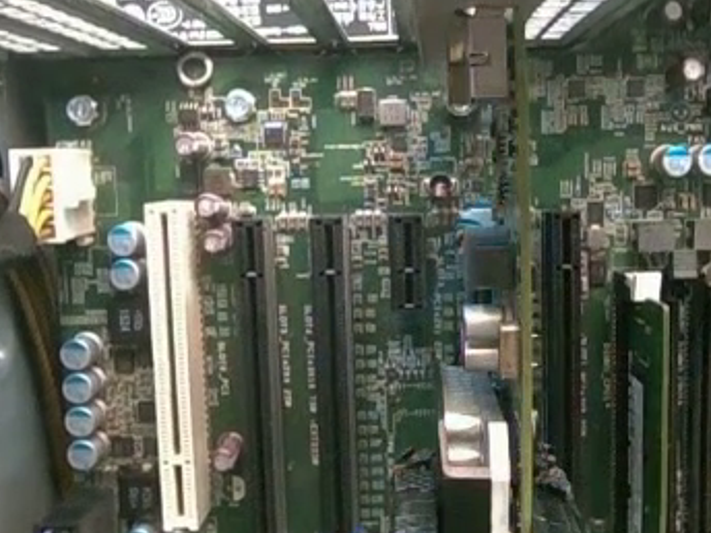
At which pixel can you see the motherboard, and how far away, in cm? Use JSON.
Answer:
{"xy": [294, 145], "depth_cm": 21.9}

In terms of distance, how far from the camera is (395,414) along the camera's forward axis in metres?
0.23

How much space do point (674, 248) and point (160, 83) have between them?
0.14m

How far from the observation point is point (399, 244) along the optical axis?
0.688ft

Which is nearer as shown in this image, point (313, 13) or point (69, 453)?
point (313, 13)

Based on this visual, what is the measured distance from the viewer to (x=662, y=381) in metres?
0.19

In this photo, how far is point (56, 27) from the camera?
0.576 feet

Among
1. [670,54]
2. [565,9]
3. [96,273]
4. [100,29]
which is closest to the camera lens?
[565,9]

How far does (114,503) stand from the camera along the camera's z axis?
9.07 inches

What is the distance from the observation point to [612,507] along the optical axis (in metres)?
0.22

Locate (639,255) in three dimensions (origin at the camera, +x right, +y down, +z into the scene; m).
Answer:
(0.077, -0.003, 0.214)

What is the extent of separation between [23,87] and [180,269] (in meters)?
0.07

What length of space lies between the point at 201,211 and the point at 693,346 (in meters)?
0.14

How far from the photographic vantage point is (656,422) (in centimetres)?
19.7

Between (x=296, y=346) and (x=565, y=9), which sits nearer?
(x=565, y=9)

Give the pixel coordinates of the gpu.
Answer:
(474, 488)

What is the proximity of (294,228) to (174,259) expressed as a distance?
32mm

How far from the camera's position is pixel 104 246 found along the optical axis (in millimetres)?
226

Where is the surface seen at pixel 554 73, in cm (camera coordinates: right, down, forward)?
(5.3, -5.1, 21.1)
